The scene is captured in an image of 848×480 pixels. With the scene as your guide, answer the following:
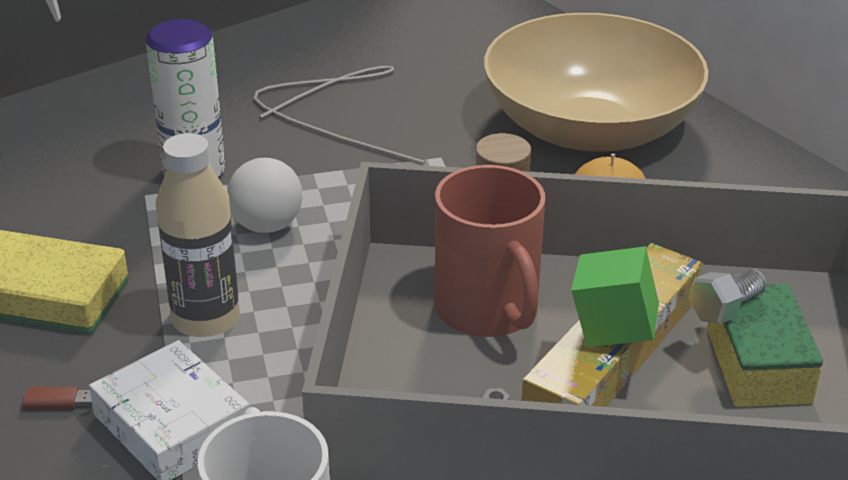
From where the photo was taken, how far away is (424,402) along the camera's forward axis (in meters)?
0.846

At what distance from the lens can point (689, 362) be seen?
3.225 ft

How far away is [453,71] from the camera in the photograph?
132.6cm

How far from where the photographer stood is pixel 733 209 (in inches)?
41.02

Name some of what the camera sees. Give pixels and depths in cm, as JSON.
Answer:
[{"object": "mug", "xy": [488, 254], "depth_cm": 96.0}, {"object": "cube", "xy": [616, 297], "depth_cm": 90.9}]

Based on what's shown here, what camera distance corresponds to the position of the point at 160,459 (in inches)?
34.53

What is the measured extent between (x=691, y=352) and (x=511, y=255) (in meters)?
0.151

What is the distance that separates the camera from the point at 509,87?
4.121 feet

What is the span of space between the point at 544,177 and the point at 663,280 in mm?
120

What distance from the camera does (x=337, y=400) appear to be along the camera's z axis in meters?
0.852

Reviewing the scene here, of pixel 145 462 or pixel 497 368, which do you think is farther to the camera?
pixel 497 368

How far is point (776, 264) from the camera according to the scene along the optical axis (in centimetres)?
106.8

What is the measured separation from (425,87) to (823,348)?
1.555 ft

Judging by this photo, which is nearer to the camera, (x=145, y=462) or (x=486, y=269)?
(x=145, y=462)

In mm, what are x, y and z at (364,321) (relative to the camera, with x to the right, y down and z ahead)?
(-44, 60, 1018)

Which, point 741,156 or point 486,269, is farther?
point 741,156

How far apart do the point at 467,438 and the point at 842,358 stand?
0.302 metres

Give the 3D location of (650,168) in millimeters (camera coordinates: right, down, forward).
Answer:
(195, -62, 1192)
